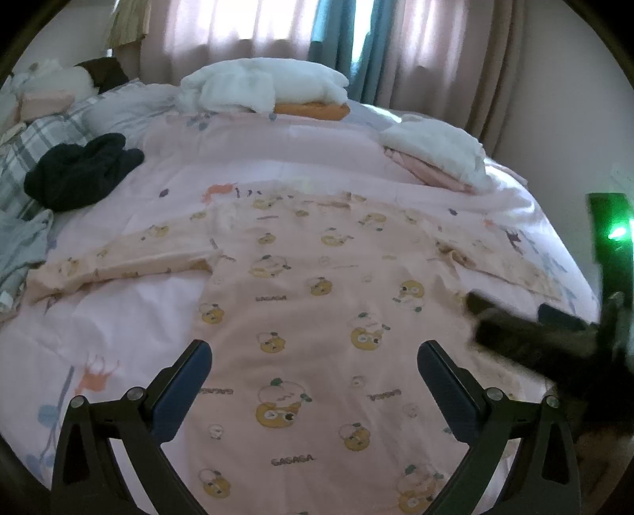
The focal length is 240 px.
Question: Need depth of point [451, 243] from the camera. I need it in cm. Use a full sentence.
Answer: From where the picture was taken, point [451, 243] is about 35.8 cm away.

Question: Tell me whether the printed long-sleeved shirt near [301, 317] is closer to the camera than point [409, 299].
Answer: yes

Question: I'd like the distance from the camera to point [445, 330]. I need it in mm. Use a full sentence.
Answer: In this image, the depth of point [445, 330] is roughly 248 mm.

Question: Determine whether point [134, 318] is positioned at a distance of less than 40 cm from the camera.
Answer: yes

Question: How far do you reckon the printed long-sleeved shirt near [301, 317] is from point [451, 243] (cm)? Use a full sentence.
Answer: The real-world distance between the printed long-sleeved shirt near [301, 317] and point [451, 243] is approximately 27.9 cm.

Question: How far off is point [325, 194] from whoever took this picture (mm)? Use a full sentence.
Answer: Relative to the camera, point [325, 194] sits at a depth of 423 mm.

